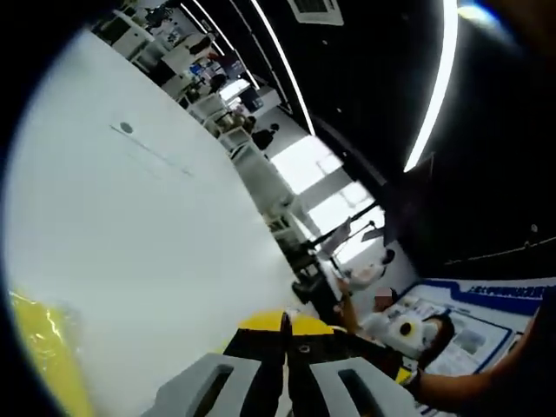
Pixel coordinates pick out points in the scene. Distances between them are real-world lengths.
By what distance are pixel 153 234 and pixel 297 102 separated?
5216 mm

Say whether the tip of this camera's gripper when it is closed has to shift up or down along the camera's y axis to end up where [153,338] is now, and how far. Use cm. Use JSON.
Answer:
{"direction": "down", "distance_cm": 6.7}

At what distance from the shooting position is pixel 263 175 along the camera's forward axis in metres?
1.01

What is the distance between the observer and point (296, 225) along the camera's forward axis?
2068 mm

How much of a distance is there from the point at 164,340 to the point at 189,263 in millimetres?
139

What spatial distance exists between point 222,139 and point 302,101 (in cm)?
230.9

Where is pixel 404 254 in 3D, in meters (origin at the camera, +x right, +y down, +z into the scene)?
(2.645, 0.652, 3.514)

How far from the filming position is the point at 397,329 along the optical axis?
9.35 inches

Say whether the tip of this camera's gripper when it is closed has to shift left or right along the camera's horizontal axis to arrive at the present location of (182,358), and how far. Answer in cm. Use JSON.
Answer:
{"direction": "left", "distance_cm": 11.4}

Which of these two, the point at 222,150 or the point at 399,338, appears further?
the point at 222,150

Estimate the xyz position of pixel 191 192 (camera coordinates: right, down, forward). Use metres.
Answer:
(-0.224, -0.077, 0.384)

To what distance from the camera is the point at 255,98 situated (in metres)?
2.66

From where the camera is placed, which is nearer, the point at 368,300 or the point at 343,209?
the point at 368,300

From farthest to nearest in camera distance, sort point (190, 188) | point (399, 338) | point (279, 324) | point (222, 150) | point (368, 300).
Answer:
point (368, 300) → point (222, 150) → point (190, 188) → point (399, 338) → point (279, 324)

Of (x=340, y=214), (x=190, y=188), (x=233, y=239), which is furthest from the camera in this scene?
(x=340, y=214)

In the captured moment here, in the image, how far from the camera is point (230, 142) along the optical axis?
253.0cm

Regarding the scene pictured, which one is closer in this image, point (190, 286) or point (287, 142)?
point (190, 286)

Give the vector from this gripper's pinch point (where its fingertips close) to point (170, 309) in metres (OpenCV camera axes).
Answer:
(-0.138, 0.051, 0.048)

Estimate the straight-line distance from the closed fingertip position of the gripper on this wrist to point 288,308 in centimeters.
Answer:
40.6

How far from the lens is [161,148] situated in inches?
13.39

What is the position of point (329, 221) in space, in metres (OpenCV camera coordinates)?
(0.986, -0.096, 4.207)

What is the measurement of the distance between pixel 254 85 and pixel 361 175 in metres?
4.28

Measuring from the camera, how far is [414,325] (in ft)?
0.72

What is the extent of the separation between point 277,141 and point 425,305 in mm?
5247

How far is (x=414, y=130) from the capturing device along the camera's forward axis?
1.85m

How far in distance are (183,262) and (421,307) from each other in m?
3.09

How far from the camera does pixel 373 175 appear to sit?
3.36 metres
